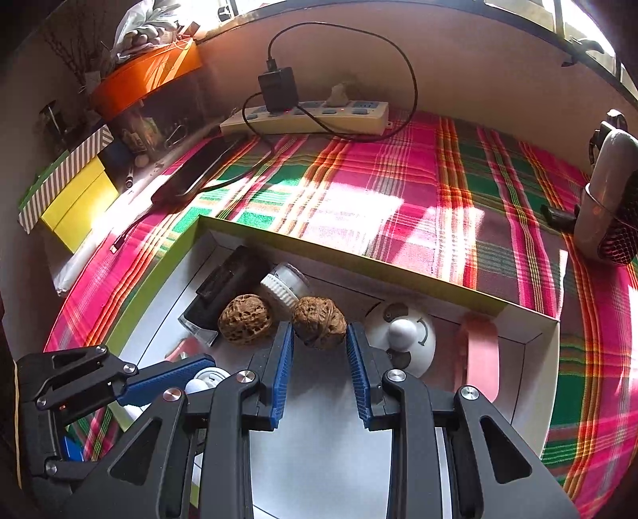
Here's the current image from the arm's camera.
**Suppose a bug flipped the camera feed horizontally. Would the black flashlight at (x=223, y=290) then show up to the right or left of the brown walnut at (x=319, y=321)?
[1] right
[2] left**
[1]

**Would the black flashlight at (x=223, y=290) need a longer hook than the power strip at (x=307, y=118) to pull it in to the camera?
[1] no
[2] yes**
[1]

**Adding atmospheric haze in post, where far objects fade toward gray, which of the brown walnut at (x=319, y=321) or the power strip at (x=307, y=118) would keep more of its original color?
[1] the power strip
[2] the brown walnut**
[2]

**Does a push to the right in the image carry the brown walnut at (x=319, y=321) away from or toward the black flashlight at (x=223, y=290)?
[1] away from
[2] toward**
[1]

